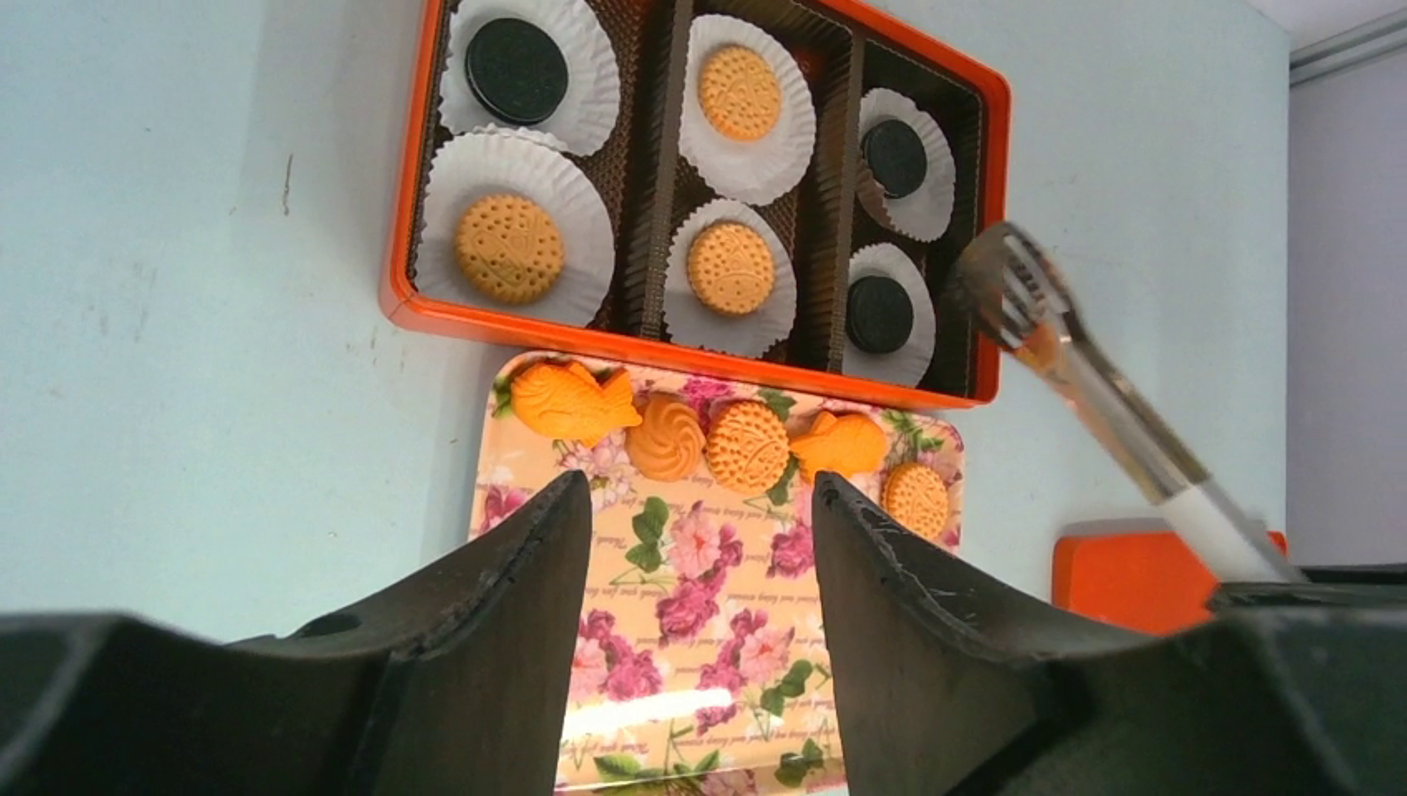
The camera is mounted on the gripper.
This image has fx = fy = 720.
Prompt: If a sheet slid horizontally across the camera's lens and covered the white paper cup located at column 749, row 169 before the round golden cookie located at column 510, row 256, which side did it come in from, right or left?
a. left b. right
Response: b

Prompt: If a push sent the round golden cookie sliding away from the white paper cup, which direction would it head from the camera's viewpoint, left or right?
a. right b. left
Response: b

